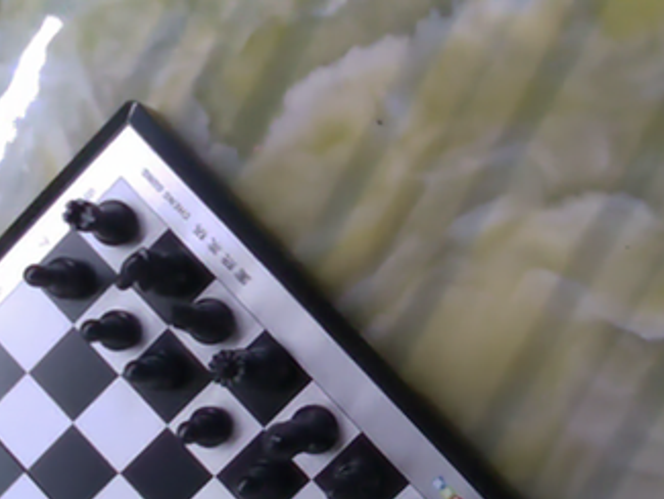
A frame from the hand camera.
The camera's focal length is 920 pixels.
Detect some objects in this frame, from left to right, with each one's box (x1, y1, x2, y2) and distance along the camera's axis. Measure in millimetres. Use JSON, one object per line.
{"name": "black chess piece", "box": [22, 258, 98, 301], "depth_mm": 291}
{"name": "black chess piece", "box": [63, 200, 141, 245], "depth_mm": 289}
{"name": "black chess piece", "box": [80, 311, 143, 350], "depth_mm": 289}
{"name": "black chess piece", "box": [116, 250, 198, 299], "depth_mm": 281}
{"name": "black chess piece", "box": [123, 350, 188, 391], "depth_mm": 290}
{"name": "black chess piece", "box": [172, 299, 237, 346], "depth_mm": 285}
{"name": "black chess piece", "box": [178, 407, 233, 448], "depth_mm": 288}
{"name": "black chess piece", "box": [210, 339, 296, 391], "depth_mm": 282}
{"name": "black chess piece", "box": [262, 405, 339, 460], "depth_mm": 281}

